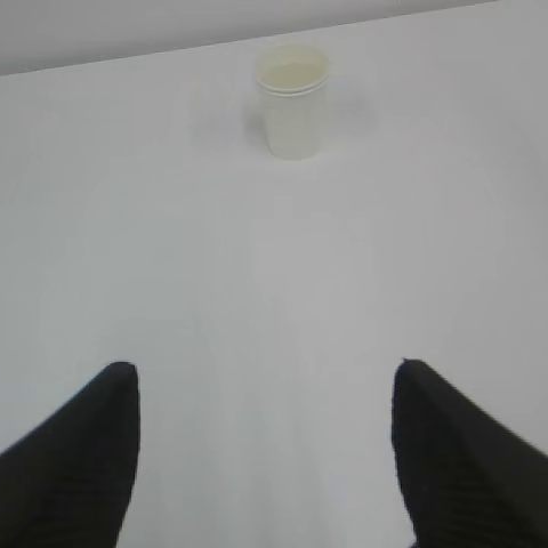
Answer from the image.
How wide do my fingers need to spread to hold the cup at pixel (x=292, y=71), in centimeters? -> Roughly 5.5 centimeters
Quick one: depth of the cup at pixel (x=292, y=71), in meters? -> Roughly 0.511 meters
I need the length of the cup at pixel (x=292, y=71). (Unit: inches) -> Roughly 4.1 inches
